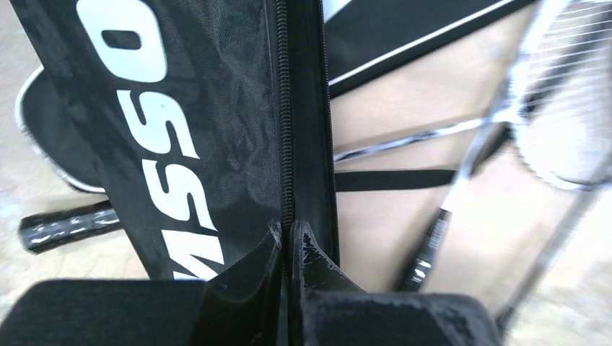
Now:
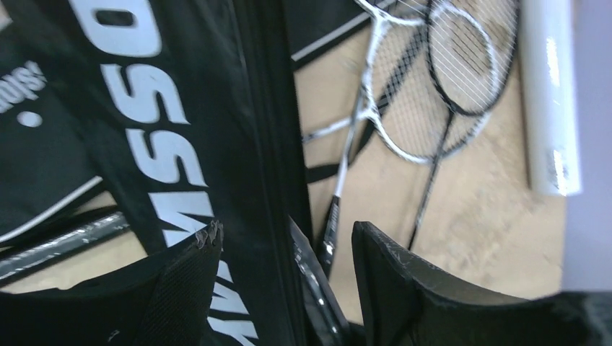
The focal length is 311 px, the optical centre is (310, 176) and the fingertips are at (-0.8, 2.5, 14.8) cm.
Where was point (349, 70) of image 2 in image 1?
[493, 59]
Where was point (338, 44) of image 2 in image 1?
[485, 26]
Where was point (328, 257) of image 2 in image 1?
[417, 276]
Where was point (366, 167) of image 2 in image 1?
[489, 181]
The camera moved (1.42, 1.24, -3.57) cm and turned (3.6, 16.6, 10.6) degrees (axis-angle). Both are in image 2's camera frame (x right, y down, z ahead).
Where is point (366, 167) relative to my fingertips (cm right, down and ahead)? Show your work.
Same point in image 1: (489, 181)
Lens distortion: small, but there's too little parallax to triangulate reliably
Depth by eye ≈ 37.5 cm
Right of the camera = (x - centre x) * depth / focal length = (366 - 310) * 37.5 / 311 = 6.8 cm
Down from the camera = (y - centre y) * depth / focal length = (167 - 176) * 37.5 / 311 = -1.1 cm
Offset = (right, down, depth) - fingertips = (6.8, -1.1, 37.5) - (-0.8, 2.5, 14.8) = (7.6, -3.6, 22.7) cm
Between the fingers? no
